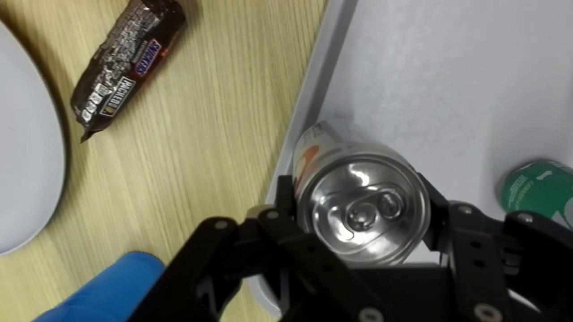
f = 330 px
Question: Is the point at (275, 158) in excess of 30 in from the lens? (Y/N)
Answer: N

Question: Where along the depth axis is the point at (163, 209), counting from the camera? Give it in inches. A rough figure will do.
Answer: 12 in

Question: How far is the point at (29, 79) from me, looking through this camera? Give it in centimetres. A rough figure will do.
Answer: 27 cm

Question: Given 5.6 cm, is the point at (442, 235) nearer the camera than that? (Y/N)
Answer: N

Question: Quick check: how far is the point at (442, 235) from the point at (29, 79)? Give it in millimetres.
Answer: 323 mm

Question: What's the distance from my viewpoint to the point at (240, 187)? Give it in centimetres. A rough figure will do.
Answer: 29 cm

